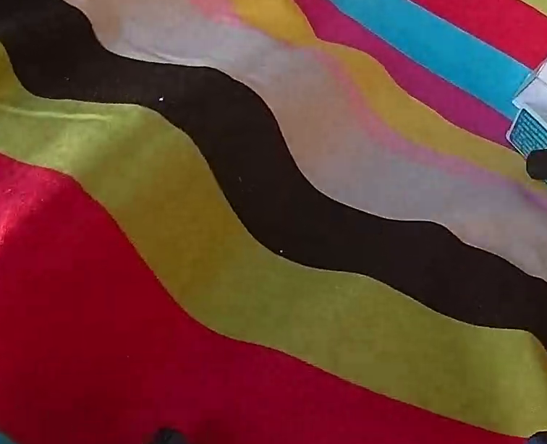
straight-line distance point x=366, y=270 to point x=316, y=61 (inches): 5.3
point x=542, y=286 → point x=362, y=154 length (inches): 4.4
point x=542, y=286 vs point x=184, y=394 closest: point x=184, y=394
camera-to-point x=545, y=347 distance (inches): 5.6
